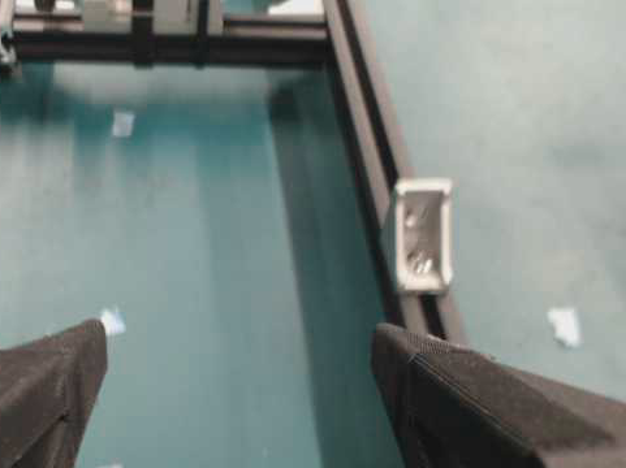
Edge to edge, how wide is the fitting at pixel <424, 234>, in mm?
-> 23mm
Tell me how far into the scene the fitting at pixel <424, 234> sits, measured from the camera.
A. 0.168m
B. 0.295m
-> B
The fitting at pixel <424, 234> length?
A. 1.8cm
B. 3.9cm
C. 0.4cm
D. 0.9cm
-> B
